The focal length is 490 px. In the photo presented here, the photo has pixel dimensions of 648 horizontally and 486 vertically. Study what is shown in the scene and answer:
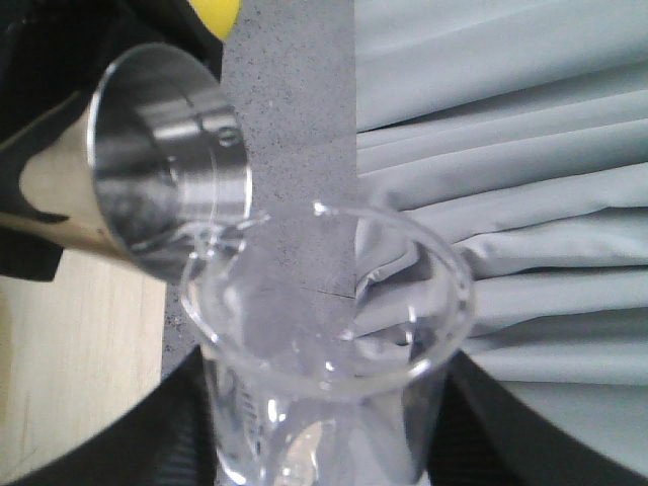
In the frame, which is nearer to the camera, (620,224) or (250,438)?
(250,438)

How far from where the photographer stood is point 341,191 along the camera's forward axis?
0.550 metres

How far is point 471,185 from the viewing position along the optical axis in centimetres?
54.0

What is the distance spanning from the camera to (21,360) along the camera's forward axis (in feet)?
0.646

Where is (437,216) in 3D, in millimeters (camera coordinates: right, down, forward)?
(120, -18, 541)

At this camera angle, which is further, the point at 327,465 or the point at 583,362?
the point at 583,362

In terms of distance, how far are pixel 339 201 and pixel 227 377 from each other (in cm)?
44.7

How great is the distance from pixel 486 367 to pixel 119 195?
45.0 centimetres

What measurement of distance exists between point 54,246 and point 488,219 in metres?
0.440

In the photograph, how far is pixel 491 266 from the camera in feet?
1.627

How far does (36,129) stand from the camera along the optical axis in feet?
0.309

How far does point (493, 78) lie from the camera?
54.7cm

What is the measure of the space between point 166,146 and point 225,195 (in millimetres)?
17

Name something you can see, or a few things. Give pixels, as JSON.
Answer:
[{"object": "clear glass beaker", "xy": [324, 345]}]

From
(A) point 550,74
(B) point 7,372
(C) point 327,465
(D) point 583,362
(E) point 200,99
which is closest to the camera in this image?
(C) point 327,465

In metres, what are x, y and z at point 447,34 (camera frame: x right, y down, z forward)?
(0.139, -0.230, 0.581)

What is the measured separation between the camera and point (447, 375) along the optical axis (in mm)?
92

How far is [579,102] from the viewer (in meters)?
0.492
